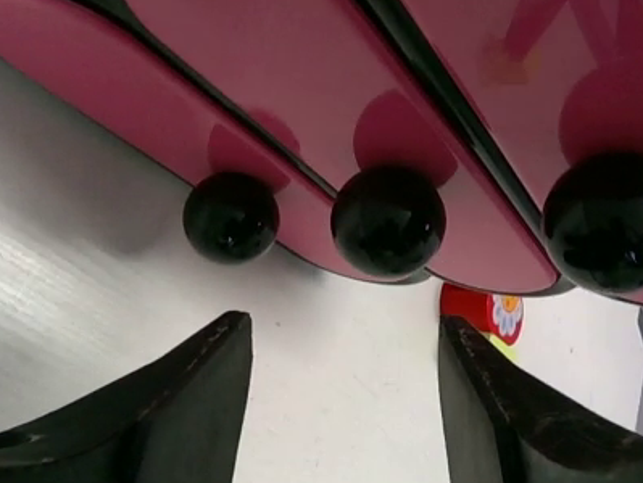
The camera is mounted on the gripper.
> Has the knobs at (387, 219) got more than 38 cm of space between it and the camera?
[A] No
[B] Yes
[A]
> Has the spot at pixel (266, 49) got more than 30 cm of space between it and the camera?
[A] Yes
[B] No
[B]
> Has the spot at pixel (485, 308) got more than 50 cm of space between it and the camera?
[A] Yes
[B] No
[B]
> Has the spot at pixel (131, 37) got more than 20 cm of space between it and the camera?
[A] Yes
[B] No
[B]
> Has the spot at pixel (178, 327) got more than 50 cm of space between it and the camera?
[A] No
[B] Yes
[A]
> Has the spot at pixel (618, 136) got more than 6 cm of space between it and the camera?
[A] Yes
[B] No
[A]
